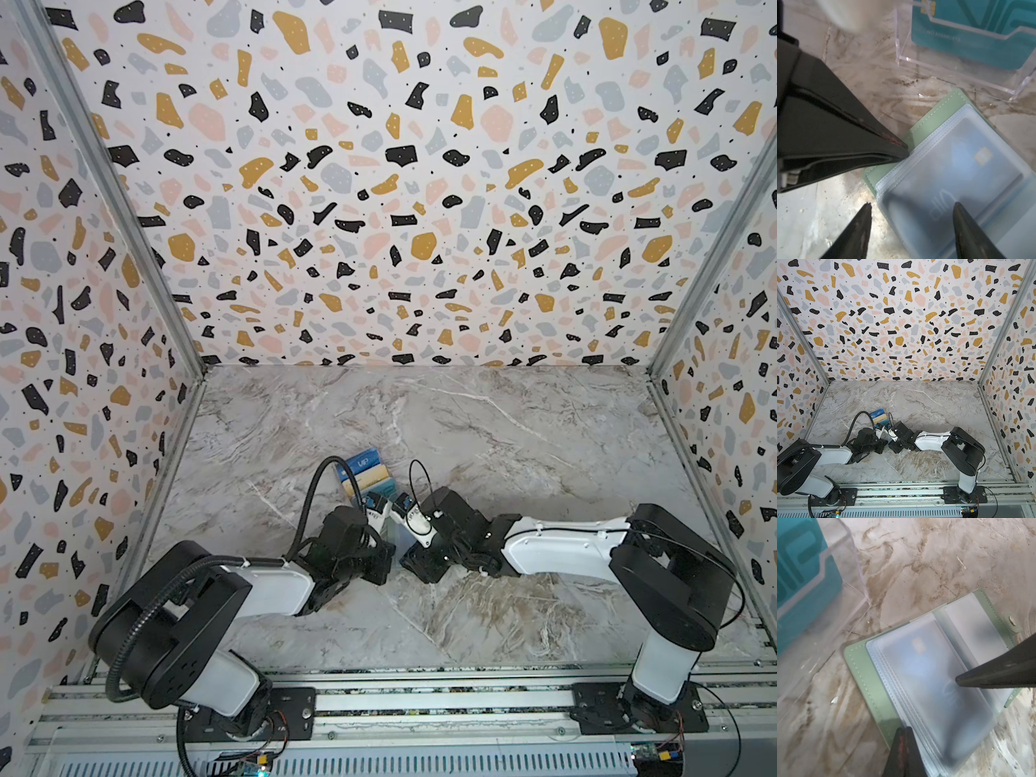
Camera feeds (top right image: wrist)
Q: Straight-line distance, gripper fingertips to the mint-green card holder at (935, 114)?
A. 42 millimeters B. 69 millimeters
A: B
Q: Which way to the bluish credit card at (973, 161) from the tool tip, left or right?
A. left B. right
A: B
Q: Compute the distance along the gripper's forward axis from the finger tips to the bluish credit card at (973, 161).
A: 21 millimeters
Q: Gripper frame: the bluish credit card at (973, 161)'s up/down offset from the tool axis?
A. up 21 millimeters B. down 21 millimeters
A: A
